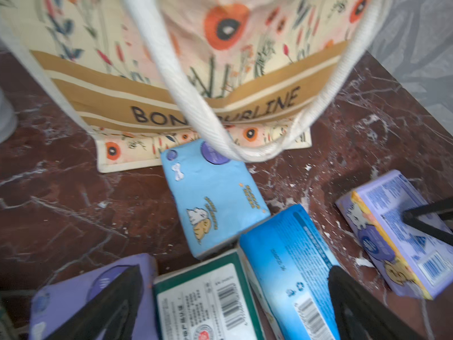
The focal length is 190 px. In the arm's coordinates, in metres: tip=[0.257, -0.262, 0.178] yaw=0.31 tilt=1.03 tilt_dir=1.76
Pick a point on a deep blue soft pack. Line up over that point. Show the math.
Deep blue soft pack: pixel (286, 265)
Where the gripper would land: (215, 285)
Error right in the image ≈ 0.070 m
Error up in the image ≈ 0.016 m
Image right, in the arm's axes = (cos(yaw), sin(yaw)) = (cos(0.31), sin(0.31)) = (0.952, 0.305)
Image up, in the arm's axes = (-sin(yaw), cos(yaw)) = (-0.305, 0.952)
Move = error right × image right + error up × image up = 0.070 × (0.952, 0.305) + 0.016 × (-0.305, 0.952) = (0.062, 0.037) m
Goal = tip + move = (0.257, -0.262) + (0.062, 0.037) = (0.319, -0.225) m
Length of the move = √(0.062² + 0.037²) = 0.072 m
Lined up before the move (within 0.02 m)? 0.072 ≥ 0.02, so no
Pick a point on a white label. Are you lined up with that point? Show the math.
White label: pixel (209, 303)
Where the gripper would land: (215, 285)
Error right in the image ≈ -0.006 m
Error up in the image ≈ -0.014 m
Image right, in the arm's axes = (cos(yaw), sin(yaw)) = (cos(0.31), sin(0.31)) = (0.952, 0.305)
Image up, in the arm's axes = (-sin(yaw), cos(yaw)) = (-0.305, 0.952)
Move = error right × image right + error up × image up = -0.006 × (0.952, 0.305) + (-0.014) × (-0.305, 0.952) = (-0.001, -0.015) m
Goal = tip + move = (0.257, -0.262) + (-0.001, -0.015) = (0.256, -0.277) m
Length of the move = √((-0.001)² + (-0.015)²) = 0.015 m
Lined up (within 0.02 m)? 0.015 < 0.02, so yes
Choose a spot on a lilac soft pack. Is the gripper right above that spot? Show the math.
Lilac soft pack: pixel (78, 291)
Where the gripper would land: (215, 285)
Error right in the image ≈ -0.122 m
Error up in the image ≈ -0.004 m
Image right, in the arm's axes = (cos(yaw), sin(yaw)) = (cos(0.31), sin(0.31)) = (0.952, 0.305)
Image up, in the arm's axes = (-sin(yaw), cos(yaw)) = (-0.305, 0.952)
Move = error right × image right + error up × image up = -0.122 × (0.952, 0.305) + (-0.004) × (-0.305, 0.952) = (-0.115, -0.041) m
Goal = tip + move = (0.257, -0.262) + (-0.115, -0.041) = (0.142, -0.303) m
Length of the move = √((-0.115)² + (-0.041)²) = 0.122 m
Lined up (within 0.02 m)? 0.122 ≥ 0.02, so no
